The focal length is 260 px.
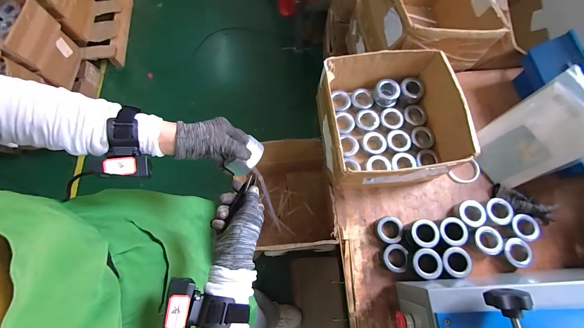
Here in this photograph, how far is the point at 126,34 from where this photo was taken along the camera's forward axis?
1.71 m

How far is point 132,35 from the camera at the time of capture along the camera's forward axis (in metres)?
1.74

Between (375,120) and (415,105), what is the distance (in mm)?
137

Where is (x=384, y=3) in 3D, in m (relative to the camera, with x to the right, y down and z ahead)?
(0.266, -0.465, 0.750)

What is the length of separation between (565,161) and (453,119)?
27.4cm

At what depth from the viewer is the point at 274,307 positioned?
1.12 m

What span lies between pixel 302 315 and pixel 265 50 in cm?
156.7

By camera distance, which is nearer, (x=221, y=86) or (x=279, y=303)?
(x=279, y=303)

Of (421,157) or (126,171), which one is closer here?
(126,171)

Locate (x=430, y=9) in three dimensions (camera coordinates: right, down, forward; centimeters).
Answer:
(52.1, -58.1, 97.4)

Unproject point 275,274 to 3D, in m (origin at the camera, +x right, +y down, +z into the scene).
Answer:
(-0.080, 0.530, 1.249)

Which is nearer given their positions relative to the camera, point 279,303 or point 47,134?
point 47,134

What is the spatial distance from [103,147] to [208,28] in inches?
68.16

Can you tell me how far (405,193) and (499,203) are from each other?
232 mm

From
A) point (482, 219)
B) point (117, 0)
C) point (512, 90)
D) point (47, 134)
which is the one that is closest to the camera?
point (47, 134)

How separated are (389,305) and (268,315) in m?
0.63

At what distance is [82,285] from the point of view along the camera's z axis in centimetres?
23.6

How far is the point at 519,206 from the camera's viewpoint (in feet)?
2.28

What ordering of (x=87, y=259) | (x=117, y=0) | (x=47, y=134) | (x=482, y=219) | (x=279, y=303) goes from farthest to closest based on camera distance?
(x=117, y=0) → (x=279, y=303) → (x=482, y=219) → (x=47, y=134) → (x=87, y=259)

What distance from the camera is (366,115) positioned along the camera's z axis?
2.530 ft

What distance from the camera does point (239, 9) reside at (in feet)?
6.92

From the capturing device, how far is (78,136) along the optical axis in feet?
1.09

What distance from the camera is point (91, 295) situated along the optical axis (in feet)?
0.80
